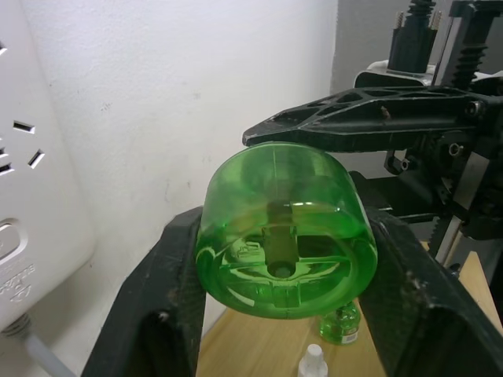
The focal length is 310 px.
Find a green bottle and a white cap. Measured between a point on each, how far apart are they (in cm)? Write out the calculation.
Green bottle: pixel (285, 247), depth: about 6.8 cm
White cap: pixel (313, 365), depth: about 25.7 cm
Difference in the image plane: about 14.5 cm
Depth difference = 25.7 - 6.8 = 18.9 cm
Distance = sqrt(difference in the image plane^2 + depth difference^2) = sqrt(14.5^2 + 18.9^2) = 23.8 cm
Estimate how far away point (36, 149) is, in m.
0.134
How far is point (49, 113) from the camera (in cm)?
13.8
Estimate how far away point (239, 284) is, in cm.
7.4
